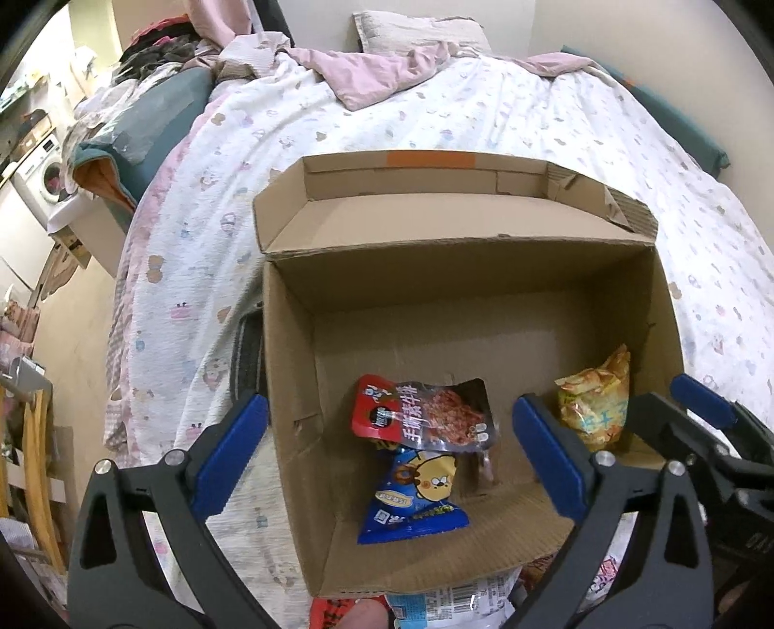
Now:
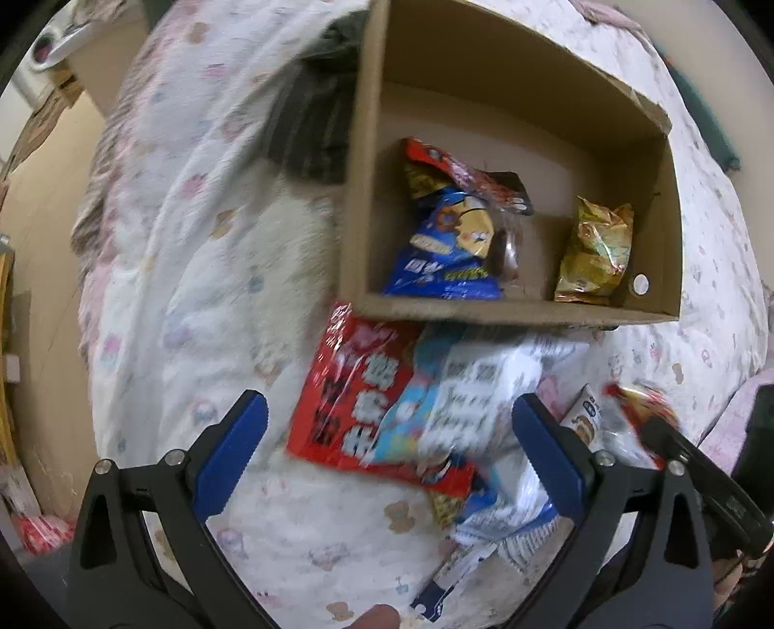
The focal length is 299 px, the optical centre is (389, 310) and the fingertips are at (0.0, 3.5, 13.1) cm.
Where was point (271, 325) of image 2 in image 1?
[280, 553]
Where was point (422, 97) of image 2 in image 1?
[367, 320]
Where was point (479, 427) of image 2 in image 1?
out of view
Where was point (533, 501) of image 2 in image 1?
out of view
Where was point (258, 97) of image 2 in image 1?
[225, 340]
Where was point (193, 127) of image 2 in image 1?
[179, 371]
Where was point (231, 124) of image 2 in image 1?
[210, 372]
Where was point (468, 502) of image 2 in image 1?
out of view
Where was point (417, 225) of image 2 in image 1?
[380, 475]
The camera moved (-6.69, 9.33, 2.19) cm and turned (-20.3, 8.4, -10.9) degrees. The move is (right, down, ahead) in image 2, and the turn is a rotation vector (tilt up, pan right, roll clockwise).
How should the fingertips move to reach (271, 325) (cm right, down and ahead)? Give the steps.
Match in image 1: (280, 553)
Lens distortion: too large to triangulate
Depth ≈ 17.9 cm
Right of the camera ≈ -7.5 cm
Down from the camera ≈ 1.0 cm
Offset = (right, down, depth) − fingertips = (-7.5, 1.0, 17.9) − (0.0, 3.5, 13.1) = (-7.5, -2.5, 4.8) cm
Between the fingers? no
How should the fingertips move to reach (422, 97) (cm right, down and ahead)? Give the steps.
Match in image 1: (367, 320)
Lens distortion: too large to triangulate
Depth ≈ 19.5 cm
Right of the camera ≈ 2.6 cm
Down from the camera ≈ -17.2 cm
Offset = (right, down, depth) − fingertips = (2.6, -17.2, 19.5) − (0.0, 3.5, 13.1) = (2.6, -20.7, 6.4) cm
Between the fingers? no
